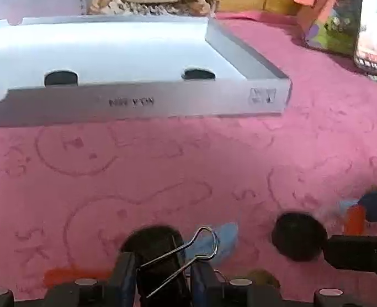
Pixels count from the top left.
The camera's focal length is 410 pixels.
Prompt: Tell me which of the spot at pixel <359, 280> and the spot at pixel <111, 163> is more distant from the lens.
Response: The spot at pixel <111, 163>, I'd say.

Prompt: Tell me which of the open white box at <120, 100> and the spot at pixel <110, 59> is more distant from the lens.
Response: The spot at pixel <110, 59>, I'd say.

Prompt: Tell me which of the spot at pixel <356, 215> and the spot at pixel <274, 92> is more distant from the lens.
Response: The spot at pixel <274, 92>, I'd say.

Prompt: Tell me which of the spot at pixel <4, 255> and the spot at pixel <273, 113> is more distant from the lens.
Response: The spot at pixel <273, 113>, I'd say.

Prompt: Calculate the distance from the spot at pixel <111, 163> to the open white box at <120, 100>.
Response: It comes to 7 centimeters.

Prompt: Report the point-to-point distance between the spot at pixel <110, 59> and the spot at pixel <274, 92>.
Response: My estimate is 19 centimeters.

